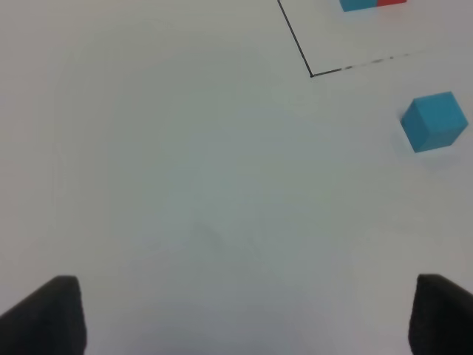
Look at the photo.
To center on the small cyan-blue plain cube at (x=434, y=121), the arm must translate right.
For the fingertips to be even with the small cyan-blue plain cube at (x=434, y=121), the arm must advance 30 cm.
